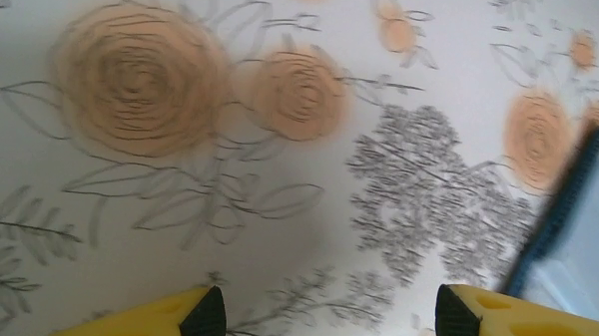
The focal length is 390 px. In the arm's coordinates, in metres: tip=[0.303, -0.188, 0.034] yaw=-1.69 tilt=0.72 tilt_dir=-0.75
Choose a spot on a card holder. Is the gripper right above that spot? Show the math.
Card holder: pixel (592, 238)
Spot straight below the gripper: (299, 288)
Error right in the image ≈ 0.139 m
Error up in the image ≈ 0.007 m
Image right, in the arm's axes = (cos(yaw), sin(yaw)) = (cos(-1.69), sin(-1.69)) = (-0.119, -0.993)
Image up, in the arm's axes = (-sin(yaw), cos(yaw)) = (0.993, -0.119)
Move = error right × image right + error up × image up = 0.139 × (-0.119, -0.993) + 0.007 × (0.993, -0.119) = (-0.010, -0.139) m
New position = tip + move = (0.303, -0.188) + (-0.010, -0.139) = (0.293, -0.327) m
Distance to move = √((-0.010)² + (-0.139)²) = 0.139 m
Lined up (within 0.02 m)? 0.139 ≥ 0.02, so no
